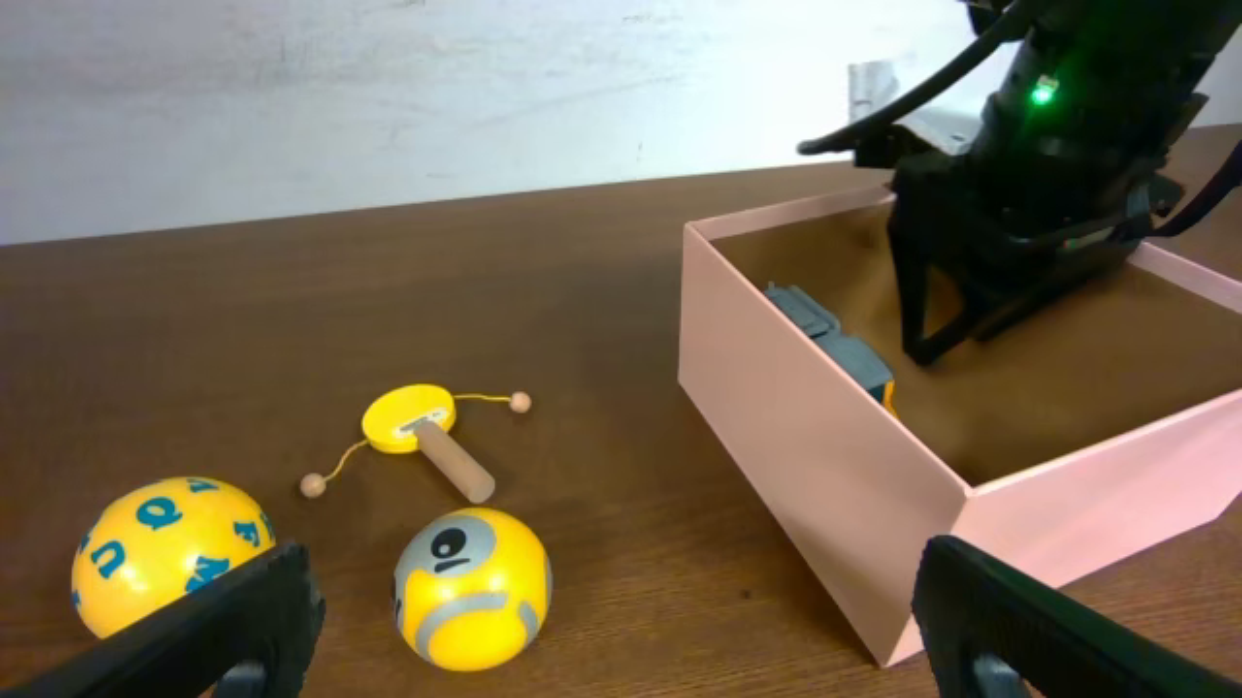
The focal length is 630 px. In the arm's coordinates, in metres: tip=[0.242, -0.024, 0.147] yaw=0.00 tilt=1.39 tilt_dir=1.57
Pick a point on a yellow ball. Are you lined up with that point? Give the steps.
Yellow ball: pixel (183, 530)
Where the gripper would land if it went straight down: below the image
Gap right in the image ≈ -0.159 m
Gap up in the image ≈ 0.085 m
Image right, in the arm's axes = (cos(yaw), sin(yaw)) = (cos(0.00), sin(0.00)) = (1.000, 0.000)
Image up, in the arm's axes = (-sin(yaw), cos(yaw)) = (0.000, 1.000)
Move = gap right × image right + gap up × image up = -0.159 × (1.000, 0.000) + 0.085 × (0.000, 1.000) = (-0.159, 0.085) m
New position = tip + move = (0.242, -0.024) + (-0.159, 0.085) = (0.083, 0.061) m
Length of the move = √((-0.159)² + 0.085²) = 0.180 m
Lined up (within 0.02 m)? 0.180 ≥ 0.02, so no
